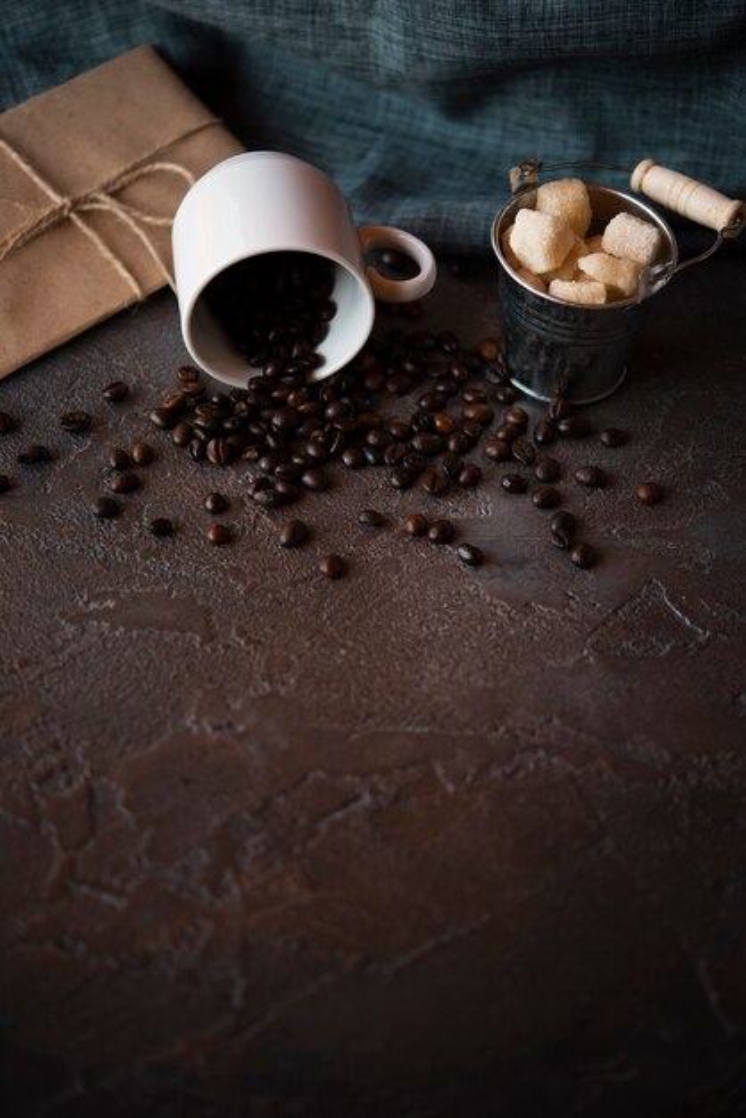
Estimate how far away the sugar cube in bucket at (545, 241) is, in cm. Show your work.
Edge pixels: (539, 210), (539, 276)
Actual span ≈ 2.3 cm
Span in pixels = 276 − 210 = 66 px
Focal length ≈ 1690 px
Depth = focal length × actual span / span in pixels = 1690 × 2.3 / 66 = 58.9 cm
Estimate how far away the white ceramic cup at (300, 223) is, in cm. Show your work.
Edge pixels: (172, 271), (436, 271)
Actual span ≈ 9.5 cm
Span in pixels = 436 − 172 = 264 px
Depth = focal length × actual span / span in pixels = 1690 × 9.5 / 264 = 60.8 cm
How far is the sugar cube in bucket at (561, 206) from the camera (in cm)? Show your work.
Edge pixels: (579, 180), (579, 238)
Actual span ≈ 2.1 cm
Span in pixels = 238 − 180 = 58 px
Depth = focal length × actual span / span in pixels = 1690 × 2.1 / 58 = 61.2 cm
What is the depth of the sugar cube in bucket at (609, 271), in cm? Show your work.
Edge pixels: (578, 258), (639, 290)
Actual span ≈ 2.4 cm
Span in pixels = √((639 − 578)² + (290 − 258)²) = 69 px
Depth = focal length × actual span / span in pixels = 1690 × 2.4 / 69 = 58.8 cm
